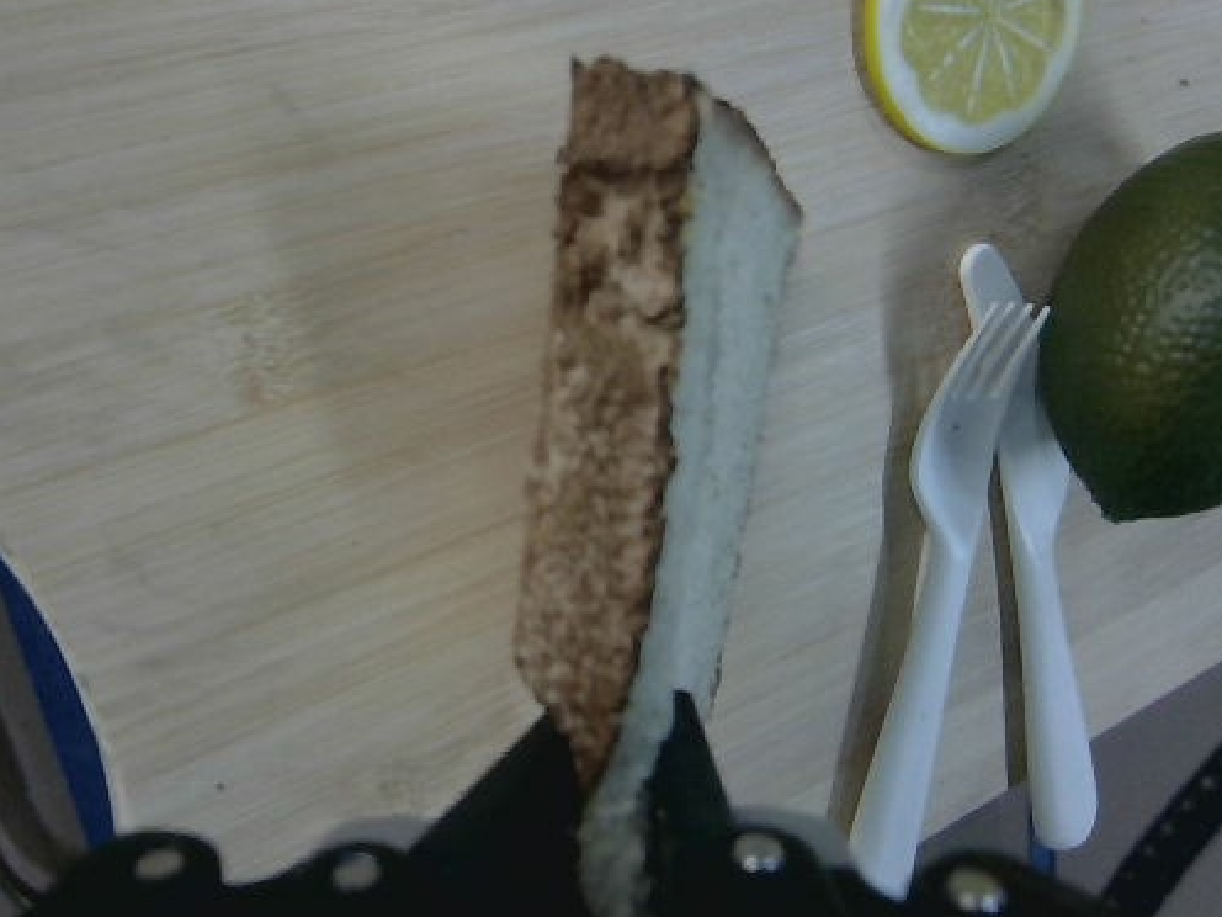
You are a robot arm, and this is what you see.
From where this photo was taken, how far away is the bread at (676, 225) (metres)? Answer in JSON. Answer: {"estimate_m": 0.128}
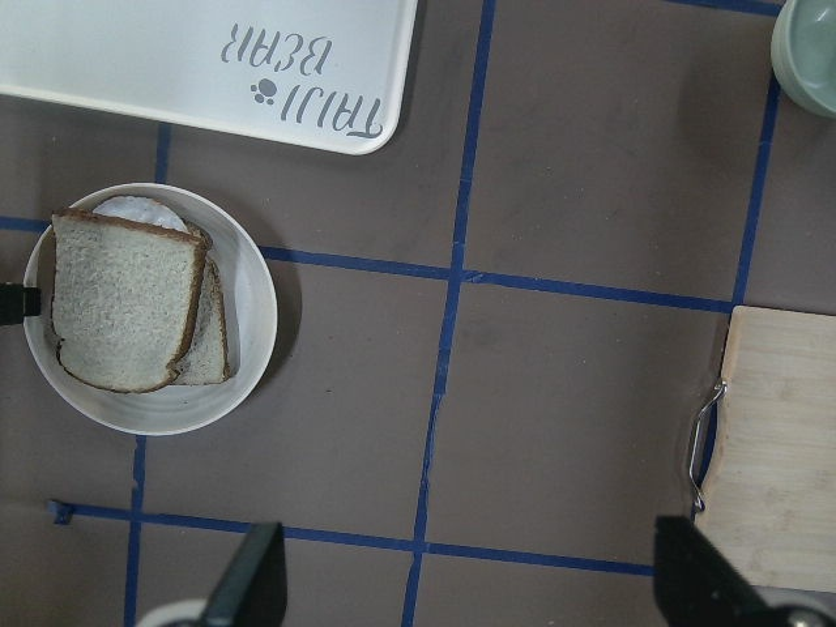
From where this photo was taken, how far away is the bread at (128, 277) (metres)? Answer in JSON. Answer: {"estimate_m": 0.454}
